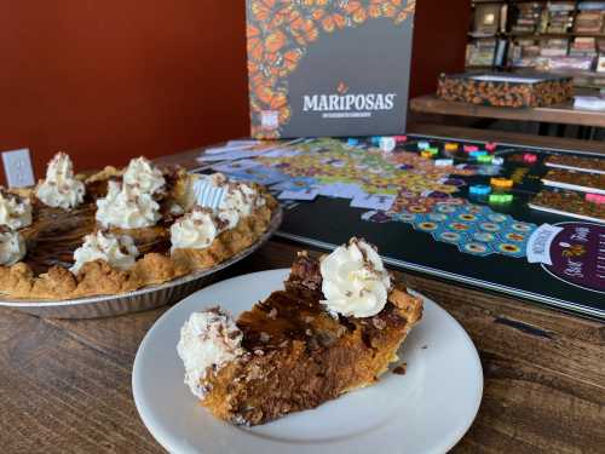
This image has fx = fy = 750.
the whipped cream swirl at (x=207, y=345) breadth: 38 mm
spatial distance the whipped cream swirl at (x=207, y=345) to the slice of pie at (x=300, y=338): 46 mm
